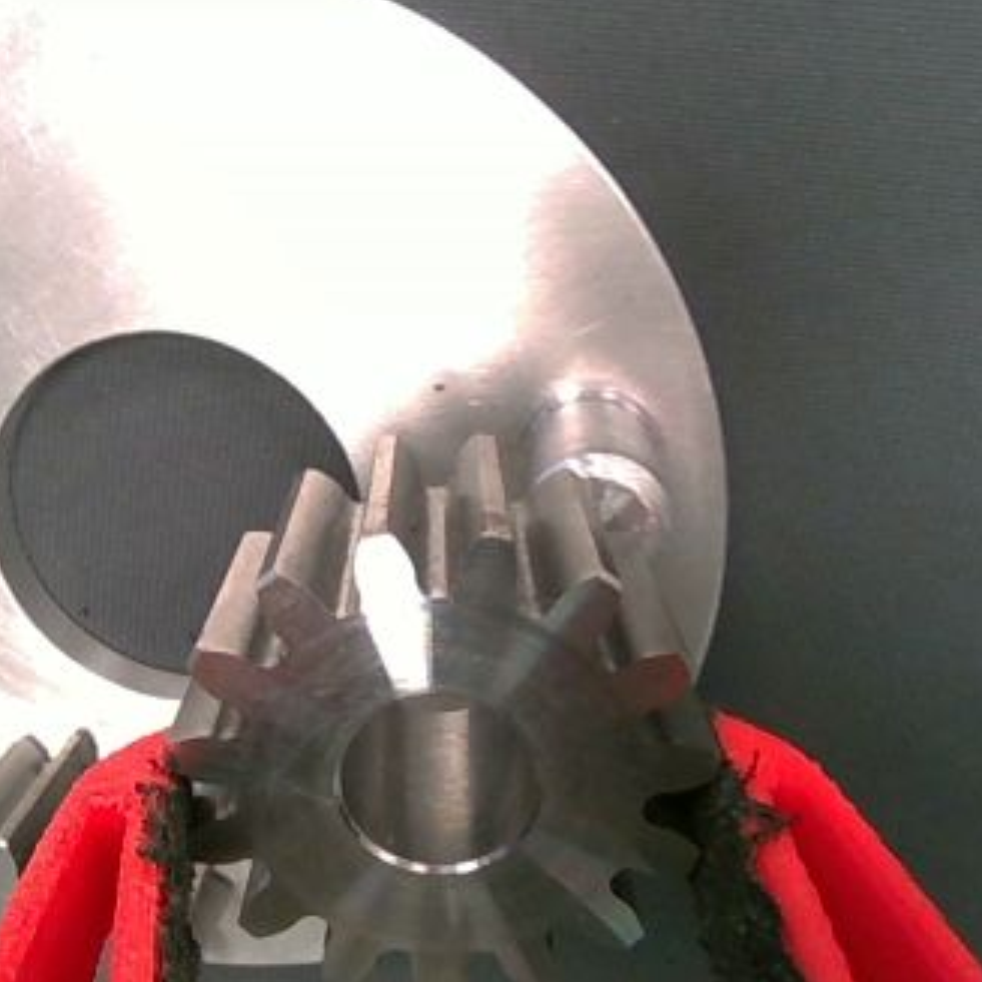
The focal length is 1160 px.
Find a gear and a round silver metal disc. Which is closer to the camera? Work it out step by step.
Gear: pixel (433, 722), depth: about 8.5 cm
Round silver metal disc: pixel (247, 157), depth: about 13.4 cm
Depths: 8.5 < 13.4
Answer: gear
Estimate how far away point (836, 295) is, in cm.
13.4
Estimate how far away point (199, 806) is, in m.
0.09
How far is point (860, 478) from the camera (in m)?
0.14
